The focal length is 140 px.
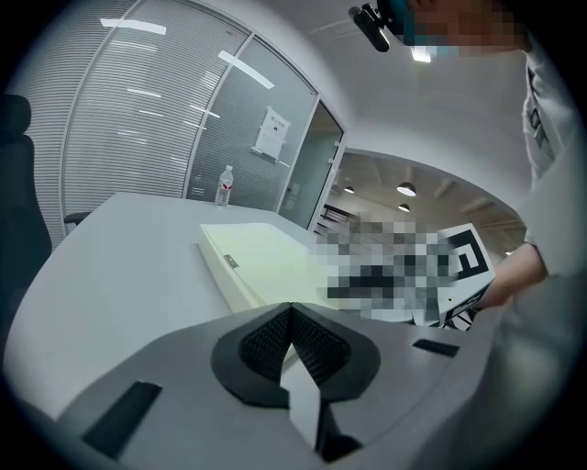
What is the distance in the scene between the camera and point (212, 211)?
600 mm

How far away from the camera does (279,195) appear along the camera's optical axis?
1738mm

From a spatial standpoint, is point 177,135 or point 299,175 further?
point 299,175

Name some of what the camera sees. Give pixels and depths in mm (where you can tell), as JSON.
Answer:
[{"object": "water bottle", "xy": [224, 186]}, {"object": "folder", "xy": [267, 261], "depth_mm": 251}]

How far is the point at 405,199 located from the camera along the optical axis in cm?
374.5

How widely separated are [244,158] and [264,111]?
52.6 cm

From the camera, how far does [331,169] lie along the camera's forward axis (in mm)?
2245

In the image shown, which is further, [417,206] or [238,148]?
[417,206]

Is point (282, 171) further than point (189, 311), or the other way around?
point (282, 171)

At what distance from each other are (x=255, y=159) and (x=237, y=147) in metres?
0.231

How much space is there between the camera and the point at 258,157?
1298 millimetres

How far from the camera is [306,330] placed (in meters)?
0.082

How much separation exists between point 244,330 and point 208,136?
137.7 centimetres

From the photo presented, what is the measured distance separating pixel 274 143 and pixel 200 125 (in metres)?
0.771

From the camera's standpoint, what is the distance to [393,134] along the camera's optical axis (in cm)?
161.6

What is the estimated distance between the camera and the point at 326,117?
5.474ft

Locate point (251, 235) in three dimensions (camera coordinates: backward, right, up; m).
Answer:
(-0.336, -0.095, 0.004)

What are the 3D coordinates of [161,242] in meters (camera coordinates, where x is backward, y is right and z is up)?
(-0.259, -0.304, -0.013)
